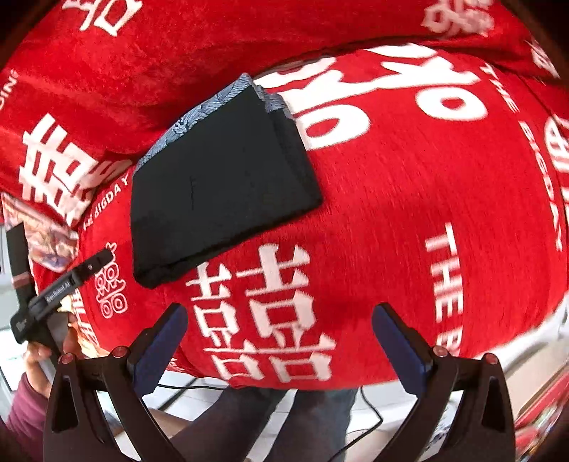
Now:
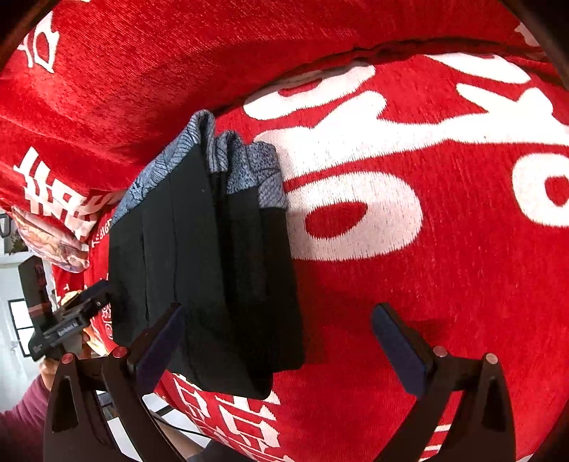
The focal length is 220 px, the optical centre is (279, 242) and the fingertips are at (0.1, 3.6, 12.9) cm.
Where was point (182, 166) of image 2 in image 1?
[237, 99]
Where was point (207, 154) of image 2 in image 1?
[256, 91]
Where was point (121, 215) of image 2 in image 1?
[157, 152]
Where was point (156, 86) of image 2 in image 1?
[207, 58]
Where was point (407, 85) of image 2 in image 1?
[354, 65]
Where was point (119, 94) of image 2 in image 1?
[178, 60]
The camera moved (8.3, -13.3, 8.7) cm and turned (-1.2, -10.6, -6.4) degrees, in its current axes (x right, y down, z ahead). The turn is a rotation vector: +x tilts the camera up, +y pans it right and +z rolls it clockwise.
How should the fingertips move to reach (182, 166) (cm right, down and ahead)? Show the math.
Match in image 1: (237, 99)
Lens distortion: large, but it mostly cancels out here
With the camera's turn undone = (237, 99) rotated by (1.2, 10.6, 6.4) degrees = (294, 92)
Disparity in x = 294 - 182 = 112 px
Pixels from centre = 294 - 279 = 15 px
Depth = (focal length * move right - pixels from centre * move ahead) / disparity = (220 * 8.3 - 15 * 8.7) / 112 = (1826 - 130.5) / 112 = 1695.5 / 112 = 15.1 cm
Right of the camera ≈ -7.5 cm
Down from the camera ≈ -5.9 cm
Offset = (right, down, depth) - fingertips = (-7.5, -5.9, 15.1) - (0.1, 3.6, 12.9) = (-7.6, -9.5, 2.2) cm
Would the fingertips close on that exact spot? no
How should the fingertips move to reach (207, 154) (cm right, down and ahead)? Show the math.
Match in image 1: (256, 91)
Lens distortion: large, but it mostly cancels out here
With the camera's turn undone = (256, 91) rotated by (1.2, 10.6, 6.4) degrees = (314, 84)
Disparity in x = 314 - 207 = 107 px
Pixels from centre = 314 - 279 = 35 px
Depth = (focal length * move right - pixels from centre * move ahead) / disparity = (220 * 8.3 - 35 * 8.7) / 107 = (1826 - 304.5) / 107 = 1521.5 / 107 = 14.2 cm
Right of the camera ≈ -5.2 cm
Down from the camera ≈ -6.4 cm
Offset = (right, down, depth) - fingertips = (-5.2, -6.4, 14.2) - (0.1, 3.6, 12.9) = (-5.3, -10.0, 1.3) cm
Would the fingertips close on that exact spot? no
